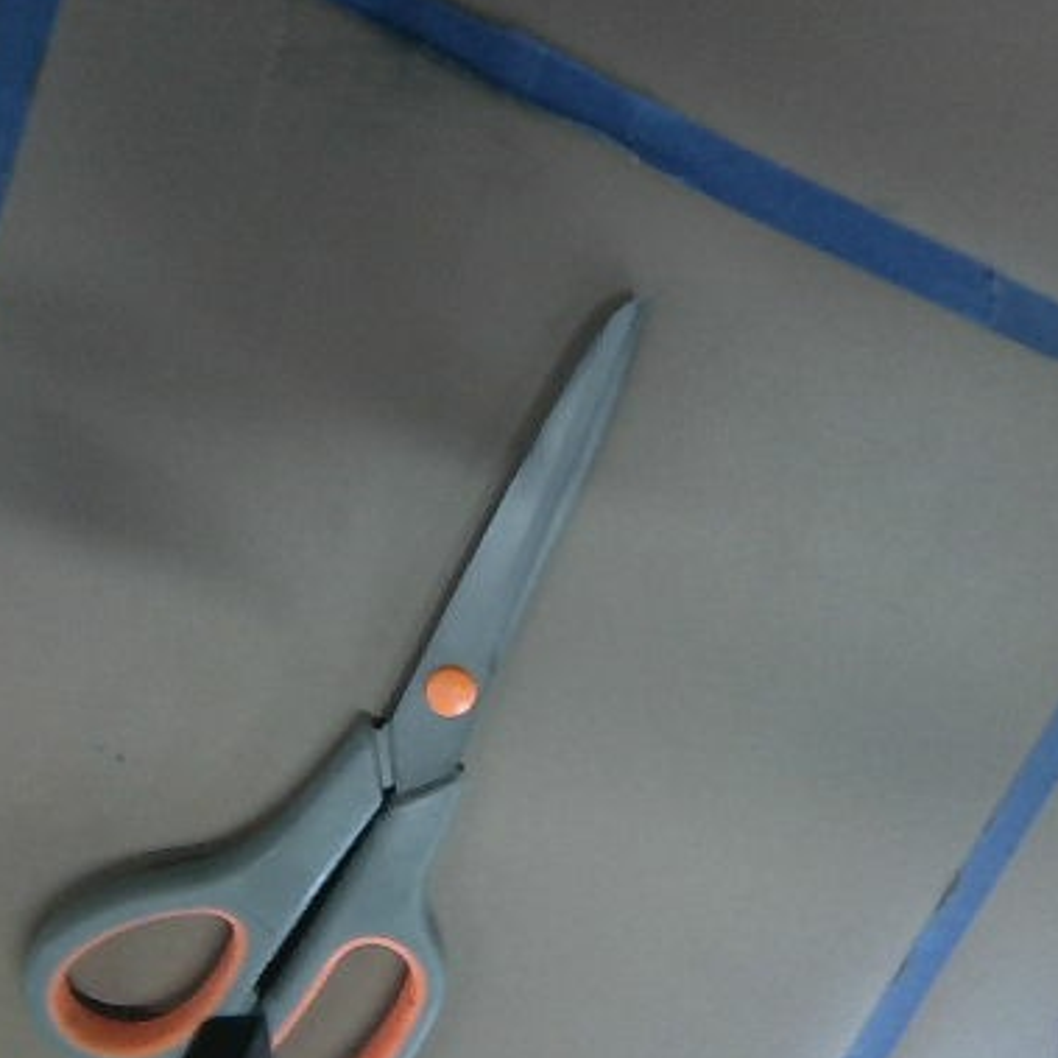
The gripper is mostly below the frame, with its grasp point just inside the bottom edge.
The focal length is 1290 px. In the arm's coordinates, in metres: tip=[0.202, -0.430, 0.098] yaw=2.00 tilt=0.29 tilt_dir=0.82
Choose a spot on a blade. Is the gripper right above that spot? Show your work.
Blade: pixel (498, 582)
Going straight down, the gripper lands at: (559, 677)
Gap right in the picture ≈ -0.012 m
Gap up in the picture ≈ 0.023 m
Picture right, in the arm's axes = (cos(yaw), sin(yaw)) = (cos(2.00), sin(2.00)) = (-0.416, 0.909)
Picture up, in the arm's axes = (-sin(yaw), cos(yaw)) = (-0.909, -0.416)
Move = gap right × picture right + gap up × picture up = -0.012 × (-0.416, 0.909) + 0.023 × (-0.909, -0.416) = (-0.016, -0.020) m
New position = tip + move = (0.202, -0.430) + (-0.016, -0.020) = (0.186, -0.450) m
Length of the move = √((-0.016)² + (-0.020)²) = 0.026 m
Lined up (within 0.02 m)? 0.026 ≥ 0.02, so no
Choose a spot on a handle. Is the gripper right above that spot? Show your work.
Handle: pixel (372, 908)
Going straight down, the gripper lands at: (559, 677)
Gap right in the picture ≈ -0.040 m
Gap up in the picture ≈ -0.044 m
Picture right, in the arm's axes = (cos(yaw), sin(yaw)) = (cos(2.00), sin(2.00)) = (-0.416, 0.909)
Picture up, in the arm's axes = (-sin(yaw), cos(yaw)) = (-0.909, -0.416)
Move = gap right × picture right + gap up × picture up = -0.040 × (-0.416, 0.909) + (-0.044) × (-0.909, -0.416) = (0.057, -0.018) m
New position = tip + move = (0.202, -0.430) + (0.057, -0.018) = (0.259, -0.448) m
Length of the move = √(0.057² + (-0.018)²) = 0.060 m
Lined up (within 0.02 m)? 0.060 ≥ 0.02, so no
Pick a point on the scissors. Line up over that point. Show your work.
Scissors: pixel (322, 883)
Going straight down, the gripper lands at: (559, 677)
Gap right in the picture ≈ -0.049 m
Gap up in the picture ≈ -0.037 m
Picture right, in the arm's axes = (cos(yaw), sin(yaw)) = (cos(2.00), sin(2.00)) = (-0.416, 0.909)
Picture up, in the arm's axes = (-sin(yaw), cos(yaw)) = (-0.909, -0.416)
Move = gap right × picture right + gap up × picture up = -0.049 × (-0.416, 0.909) + (-0.037) × (-0.909, -0.416) = (0.054, -0.029) m
New position = tip + move = (0.202, -0.430) + (0.054, -0.029) = (0.256, -0.459) m
Length of the move = √(0.054² + (-0.029)²) = 0.061 m
Lined up to begin with (within 0.02 m)? 0.061 ≥ 0.02, so no
